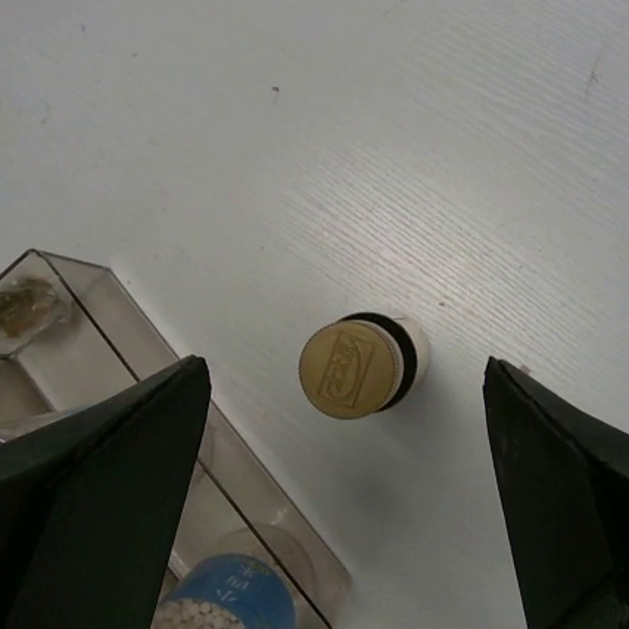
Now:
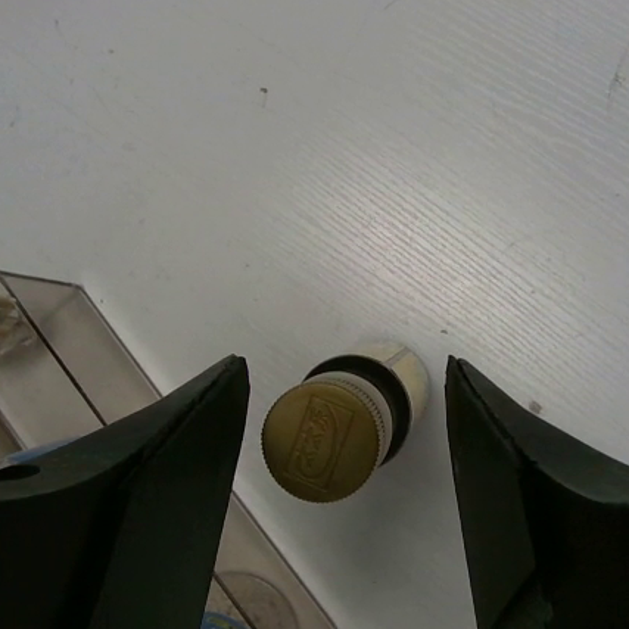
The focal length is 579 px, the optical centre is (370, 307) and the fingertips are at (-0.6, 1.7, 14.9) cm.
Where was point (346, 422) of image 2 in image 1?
[368, 354]
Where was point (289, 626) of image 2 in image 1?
[305, 569]
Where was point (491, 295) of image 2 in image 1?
[483, 271]
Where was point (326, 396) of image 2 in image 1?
[351, 333]
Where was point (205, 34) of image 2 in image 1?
[220, 38]
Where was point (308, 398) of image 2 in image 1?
[337, 335]
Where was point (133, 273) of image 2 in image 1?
[158, 256]
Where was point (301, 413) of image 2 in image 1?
[331, 347]
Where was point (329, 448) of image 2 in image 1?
[354, 374]
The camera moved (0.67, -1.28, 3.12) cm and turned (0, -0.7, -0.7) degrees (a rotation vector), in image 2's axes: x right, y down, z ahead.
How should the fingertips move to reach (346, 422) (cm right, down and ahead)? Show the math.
In image 1: (368, 354)
Lens distortion: small
Without the rotation = (368, 354) rotated by (0, 0.7, 0.7) degrees = (374, 354)
Parallax in y = 354 - 422 = -68 px
Pixels from centre = 354 - 307 = 47 px
Depth = (focal length * move down - pixels from centre * move ahead) / parallax = (579 * (-1.28) - 47 * 3.12) / (-68) = (-741.12 - 146.64) / (-68) = -887.76 / (-68) = 13.1 cm
Right of the camera = (x - centre x) * depth / focal length = (346 - 370) * 13.1 / 579 = -0.5 cm
Down from the camera = (y - centre y) * depth / focal length = (422 - 307) * 13.1 / 579 = 2.6 cm
From the fingertips = (right, down, depth) - fingertips = (-0.5, 2.6, 13.1) - (-0.6, 1.7, 14.9) = (0.1, 0.9, -1.8) cm
Would closing now pinch that exact spot? yes
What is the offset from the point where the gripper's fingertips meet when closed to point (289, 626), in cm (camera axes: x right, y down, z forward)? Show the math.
In image 1: (305, 569)
Lens distortion: small
Without the rotation = (305, 569) rotated by (0, 0.7, 0.7) degrees = (309, 568)
Parallax in y = 568 - 626 = -58 px
Pixels from centre = 568 - 307 = 261 px
Depth = (focal length * move down - pixels from centre * move ahead) / parallax = (579 * (-1.28) - 261 * 3.12) / (-58) = (-741.12 - 814.32) / (-58) = -1555.44 / (-58) = 26.8 cm
Right of the camera ≈ -3.8 cm
Down from the camera ≈ 14.9 cm
From the fingertips = (right, down, depth) - fingertips = (-3.8, 14.9, 26.8) - (-0.6, 1.7, 14.9) = (-3.2, 13.2, 11.9) cm
Would closing now pinch that exact spot? no
